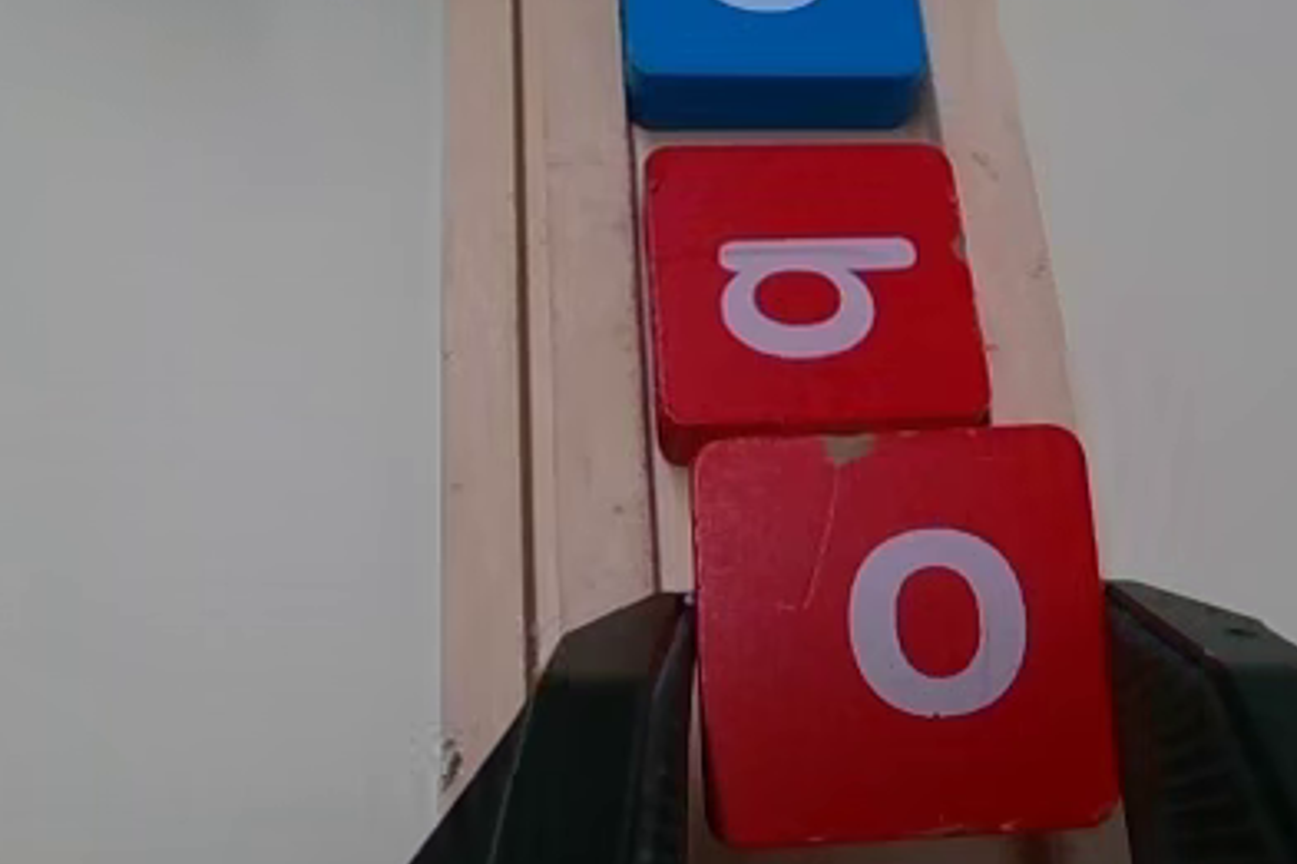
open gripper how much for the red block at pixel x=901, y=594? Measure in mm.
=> 30
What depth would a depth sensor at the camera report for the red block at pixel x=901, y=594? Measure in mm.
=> 96
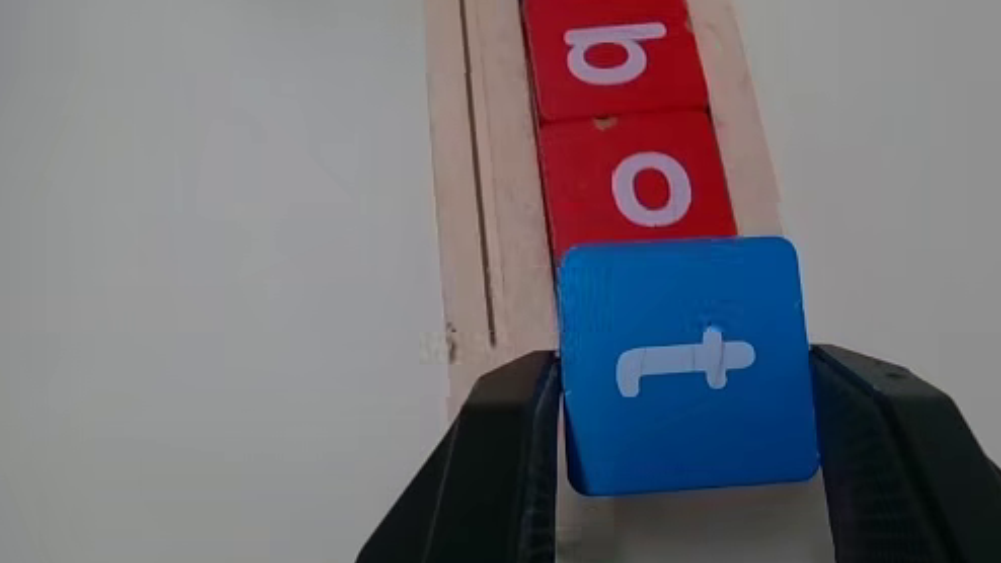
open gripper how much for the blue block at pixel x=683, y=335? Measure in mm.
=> 30
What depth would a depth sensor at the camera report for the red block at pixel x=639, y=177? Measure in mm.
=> 133
